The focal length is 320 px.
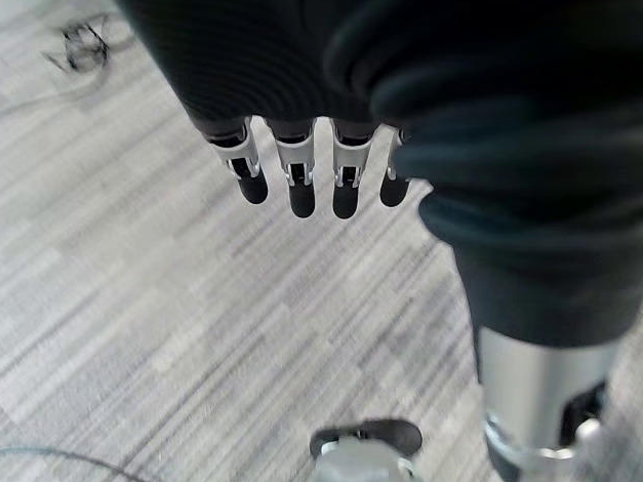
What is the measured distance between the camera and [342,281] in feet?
2.073

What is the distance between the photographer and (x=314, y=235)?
67.2cm

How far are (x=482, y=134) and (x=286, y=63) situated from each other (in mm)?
51

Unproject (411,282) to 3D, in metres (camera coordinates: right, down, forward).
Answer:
(0.181, 0.084, 0.633)

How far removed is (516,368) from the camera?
7.7cm

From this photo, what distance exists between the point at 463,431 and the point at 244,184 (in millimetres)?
565

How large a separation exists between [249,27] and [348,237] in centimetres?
59.8

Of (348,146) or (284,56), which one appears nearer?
(284,56)

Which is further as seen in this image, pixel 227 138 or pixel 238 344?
pixel 238 344

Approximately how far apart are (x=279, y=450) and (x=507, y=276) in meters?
0.570

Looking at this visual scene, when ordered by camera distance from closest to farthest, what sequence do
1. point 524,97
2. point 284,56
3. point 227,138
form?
point 524,97 → point 284,56 → point 227,138

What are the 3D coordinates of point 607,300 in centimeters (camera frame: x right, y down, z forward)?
(5.3, 1.1, 5.8)

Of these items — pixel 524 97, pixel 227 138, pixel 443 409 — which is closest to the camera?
pixel 524 97

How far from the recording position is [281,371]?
1.848ft

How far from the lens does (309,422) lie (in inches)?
20.82

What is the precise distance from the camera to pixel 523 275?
61 millimetres

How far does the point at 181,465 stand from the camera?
506mm

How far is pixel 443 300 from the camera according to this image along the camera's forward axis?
24.35 inches

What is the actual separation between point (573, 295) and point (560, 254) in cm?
1.0

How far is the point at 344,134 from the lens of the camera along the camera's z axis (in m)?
0.150

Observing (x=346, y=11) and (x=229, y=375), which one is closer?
(x=346, y=11)

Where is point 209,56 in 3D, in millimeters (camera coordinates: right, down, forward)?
(-29, -48, 88)

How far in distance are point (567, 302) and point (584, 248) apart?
0.012 meters
